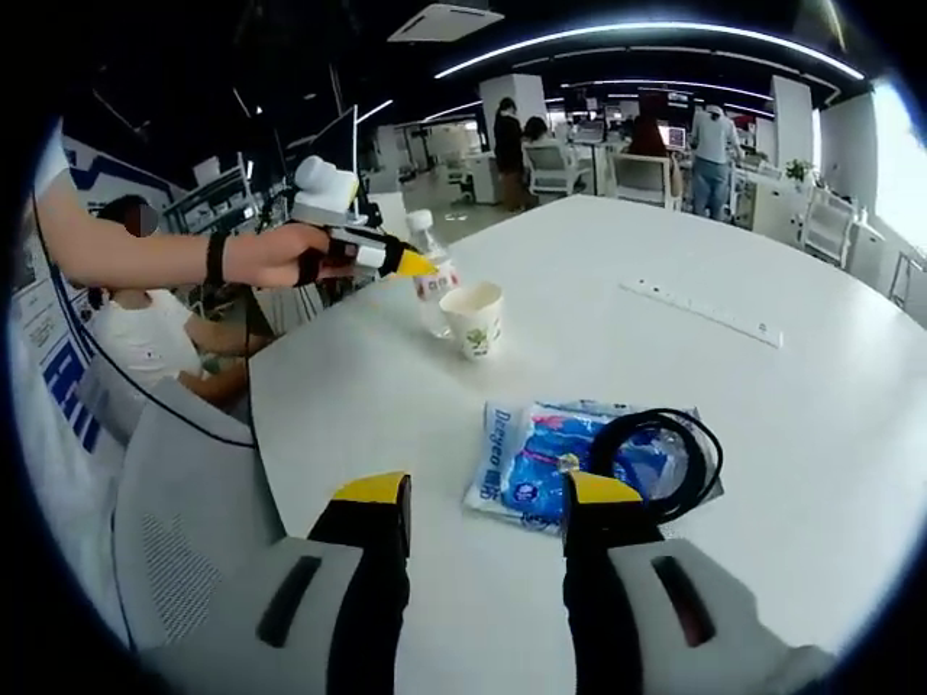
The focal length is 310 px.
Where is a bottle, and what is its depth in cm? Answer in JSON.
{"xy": [436, 285], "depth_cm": 37.3}
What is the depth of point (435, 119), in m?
4.117
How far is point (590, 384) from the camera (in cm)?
31.2
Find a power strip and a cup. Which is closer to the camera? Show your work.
Power strip: at (664, 296), depth ≈ 41.7 cm
Cup: at (468, 317), depth ≈ 32.9 cm
Depths: 32.9 < 41.7
Closer: cup
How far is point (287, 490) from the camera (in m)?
0.253
